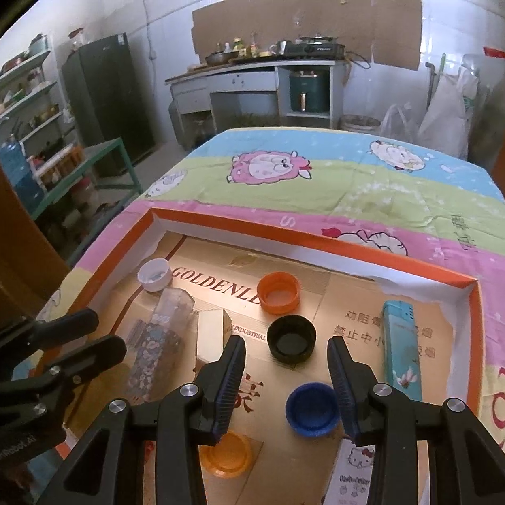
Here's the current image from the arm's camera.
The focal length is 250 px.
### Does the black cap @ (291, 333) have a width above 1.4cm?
yep

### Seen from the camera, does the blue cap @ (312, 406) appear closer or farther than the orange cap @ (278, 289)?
closer

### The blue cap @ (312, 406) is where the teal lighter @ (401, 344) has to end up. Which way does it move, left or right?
left

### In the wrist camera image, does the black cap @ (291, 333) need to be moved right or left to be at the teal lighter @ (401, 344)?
right

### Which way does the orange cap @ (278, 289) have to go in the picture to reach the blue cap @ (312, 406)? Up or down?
down

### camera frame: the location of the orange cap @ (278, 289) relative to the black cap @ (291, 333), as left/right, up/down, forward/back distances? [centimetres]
1.0cm left, then 2.6cm up, then 2.7cm forward

